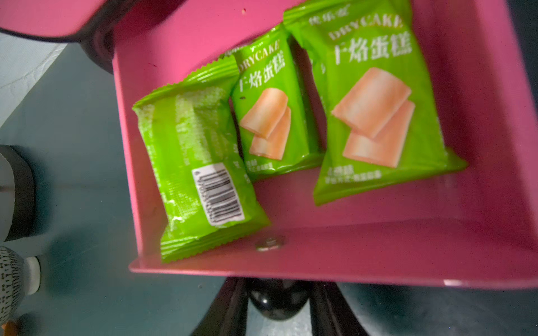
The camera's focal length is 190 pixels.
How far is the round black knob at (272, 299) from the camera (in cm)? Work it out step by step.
Real span: about 2.4 cm
Opposite edges: (250, 298), (306, 301)
Span in the image = sqrt((306 - 250)^2 + (301 - 298)^2) = 56 px
Distance = focal length * real span / span in the image = 190 * 2.4 / 56 = 8.1 cm
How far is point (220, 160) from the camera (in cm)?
8.6
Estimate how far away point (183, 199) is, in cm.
8.7
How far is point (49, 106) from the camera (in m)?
0.305
